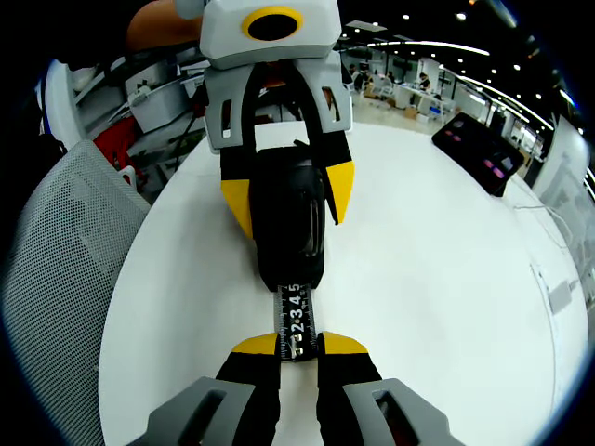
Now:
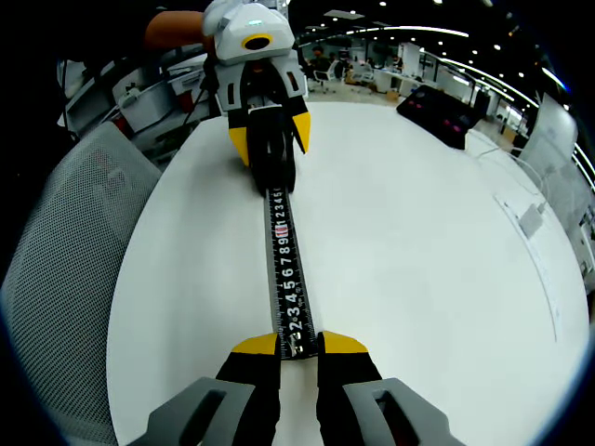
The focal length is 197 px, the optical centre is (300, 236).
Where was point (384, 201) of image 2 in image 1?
[428, 298]
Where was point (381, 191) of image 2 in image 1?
[426, 282]
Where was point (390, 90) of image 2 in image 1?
[409, 107]
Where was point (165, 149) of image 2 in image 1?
[175, 152]
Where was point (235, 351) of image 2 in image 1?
on the gripper
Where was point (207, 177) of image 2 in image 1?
[200, 229]
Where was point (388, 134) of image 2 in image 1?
[427, 177]
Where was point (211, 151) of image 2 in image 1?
[210, 183]
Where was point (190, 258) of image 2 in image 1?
[177, 360]
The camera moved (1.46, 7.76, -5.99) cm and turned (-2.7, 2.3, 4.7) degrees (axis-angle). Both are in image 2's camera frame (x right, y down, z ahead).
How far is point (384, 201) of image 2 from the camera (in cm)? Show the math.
Match in image 1: (428, 298)
Lens distortion: too large to triangulate
Depth ≈ 20.5 cm
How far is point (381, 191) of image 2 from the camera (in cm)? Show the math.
Match in image 1: (426, 282)
Lens distortion: too large to triangulate
Depth ≈ 21.4 cm
